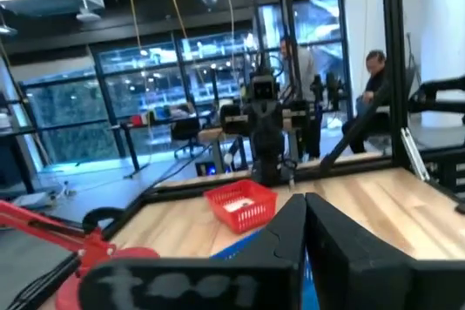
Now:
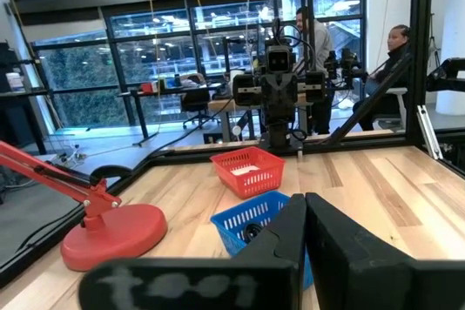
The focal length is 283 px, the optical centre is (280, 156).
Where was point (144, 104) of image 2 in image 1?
[135, 136]
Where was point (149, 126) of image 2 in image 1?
[140, 158]
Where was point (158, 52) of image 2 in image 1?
[147, 84]
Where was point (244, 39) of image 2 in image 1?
[231, 67]
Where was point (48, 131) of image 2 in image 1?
[36, 168]
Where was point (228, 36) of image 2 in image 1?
[215, 64]
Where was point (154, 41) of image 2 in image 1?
[143, 73]
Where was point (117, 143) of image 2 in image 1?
[108, 176]
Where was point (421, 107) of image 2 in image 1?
[404, 130]
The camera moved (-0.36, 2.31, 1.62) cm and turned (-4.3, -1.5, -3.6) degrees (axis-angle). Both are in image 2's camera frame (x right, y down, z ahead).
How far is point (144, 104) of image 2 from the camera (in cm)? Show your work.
Same point in image 1: (135, 136)
Lens distortion: small
Without the rotation = (135, 136) rotated by (4.3, 1.5, 3.6) degrees = (145, 106)
Parallax in y = 106 - 104 = 2 px, too small to triangulate
Estimated depth ≈ 385.8 cm
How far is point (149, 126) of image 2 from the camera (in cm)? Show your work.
Same point in image 1: (140, 158)
Lens distortion: small
Without the rotation = (140, 158) rotated by (4.3, 1.5, 3.6) degrees = (149, 128)
Parallax in y = 128 - 126 = 2 px, too small to triangulate
Estimated depth ≈ 394.0 cm
